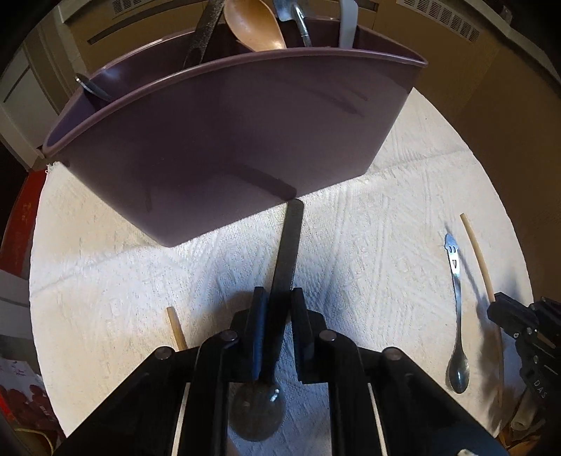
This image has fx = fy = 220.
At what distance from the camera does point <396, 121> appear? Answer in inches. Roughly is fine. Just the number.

8

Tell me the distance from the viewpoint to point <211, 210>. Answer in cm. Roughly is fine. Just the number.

11

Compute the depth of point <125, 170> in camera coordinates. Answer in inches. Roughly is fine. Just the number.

2

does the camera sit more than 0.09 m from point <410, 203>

Yep

